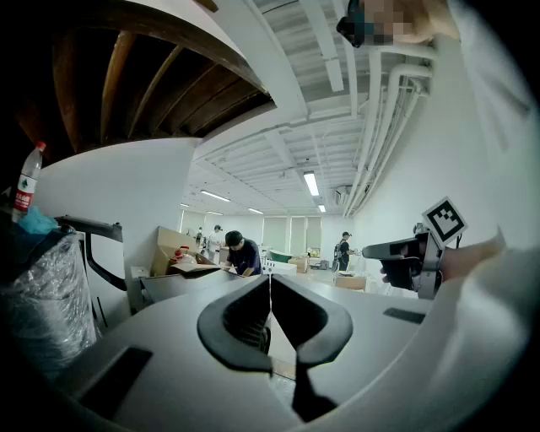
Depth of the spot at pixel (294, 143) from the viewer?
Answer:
185 cm
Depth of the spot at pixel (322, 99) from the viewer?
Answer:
91 cm
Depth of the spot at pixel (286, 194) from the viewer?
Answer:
428 cm
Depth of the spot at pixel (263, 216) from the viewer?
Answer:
618 cm
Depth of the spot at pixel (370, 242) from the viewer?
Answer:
240 cm
